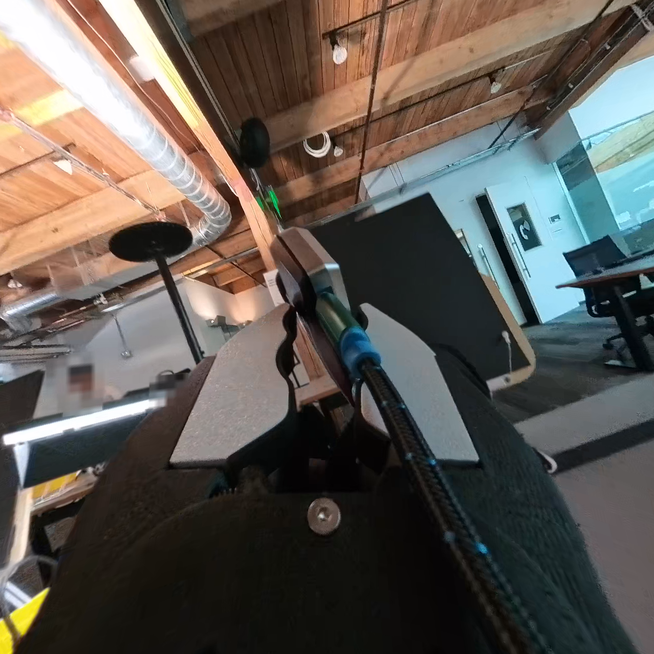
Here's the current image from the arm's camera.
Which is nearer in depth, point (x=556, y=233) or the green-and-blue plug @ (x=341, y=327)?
green-and-blue plug @ (x=341, y=327)
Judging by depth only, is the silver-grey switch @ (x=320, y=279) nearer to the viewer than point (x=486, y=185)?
yes
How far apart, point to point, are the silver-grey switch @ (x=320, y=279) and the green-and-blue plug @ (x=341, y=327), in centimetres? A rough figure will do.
2
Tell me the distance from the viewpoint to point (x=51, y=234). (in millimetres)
2993
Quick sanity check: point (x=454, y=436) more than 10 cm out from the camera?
no
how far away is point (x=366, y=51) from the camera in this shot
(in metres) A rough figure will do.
2.64
